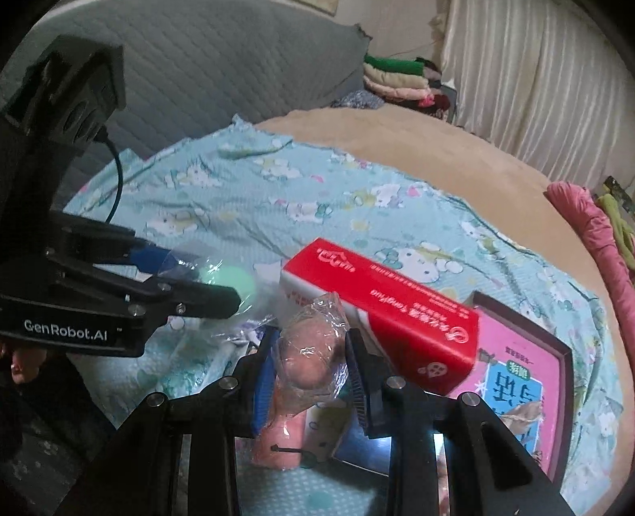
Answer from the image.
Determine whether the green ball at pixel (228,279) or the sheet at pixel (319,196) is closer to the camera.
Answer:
The closer one is the green ball.
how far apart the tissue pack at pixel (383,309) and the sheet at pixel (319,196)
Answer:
Approximately 316 mm.
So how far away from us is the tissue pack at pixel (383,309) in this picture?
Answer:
It's 180 mm away.
